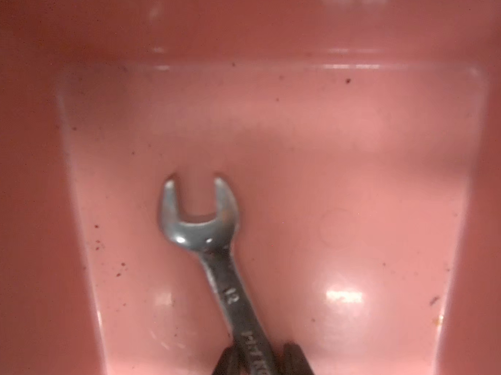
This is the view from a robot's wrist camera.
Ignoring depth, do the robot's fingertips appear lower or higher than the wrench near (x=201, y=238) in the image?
The robot's fingertips are lower in the image.

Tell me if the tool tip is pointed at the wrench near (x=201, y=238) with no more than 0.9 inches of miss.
Nope.

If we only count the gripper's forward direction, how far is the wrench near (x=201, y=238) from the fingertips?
0.7 centimetres ahead.

